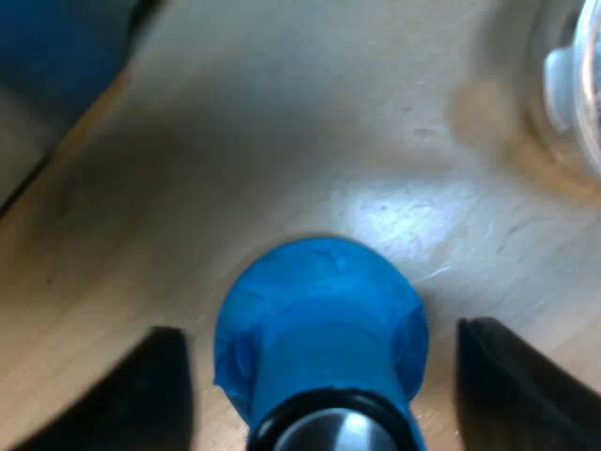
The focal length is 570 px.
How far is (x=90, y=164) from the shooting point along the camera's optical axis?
13.8 cm

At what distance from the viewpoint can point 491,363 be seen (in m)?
0.10

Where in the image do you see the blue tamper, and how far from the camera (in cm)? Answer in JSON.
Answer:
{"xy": [319, 310], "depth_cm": 11.4}

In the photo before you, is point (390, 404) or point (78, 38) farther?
point (78, 38)

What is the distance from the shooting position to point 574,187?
0.14 meters

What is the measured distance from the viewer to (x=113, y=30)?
0.378 ft

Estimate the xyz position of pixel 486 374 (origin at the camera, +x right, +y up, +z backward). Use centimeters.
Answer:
(3.1, -2.3, -9.9)

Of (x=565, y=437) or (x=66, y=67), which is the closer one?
(x=565, y=437)

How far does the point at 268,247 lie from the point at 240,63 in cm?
4.5

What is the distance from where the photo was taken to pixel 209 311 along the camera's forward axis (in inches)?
5.62

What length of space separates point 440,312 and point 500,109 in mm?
52

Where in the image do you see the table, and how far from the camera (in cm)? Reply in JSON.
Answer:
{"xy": [282, 141], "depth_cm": 13.9}

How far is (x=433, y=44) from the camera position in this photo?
13.7cm

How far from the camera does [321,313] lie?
11.3 cm

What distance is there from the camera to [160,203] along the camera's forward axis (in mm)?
140

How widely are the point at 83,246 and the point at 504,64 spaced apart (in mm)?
111

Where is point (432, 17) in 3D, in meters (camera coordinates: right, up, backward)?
(0.029, 0.053, -0.136)

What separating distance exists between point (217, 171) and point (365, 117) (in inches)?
1.51
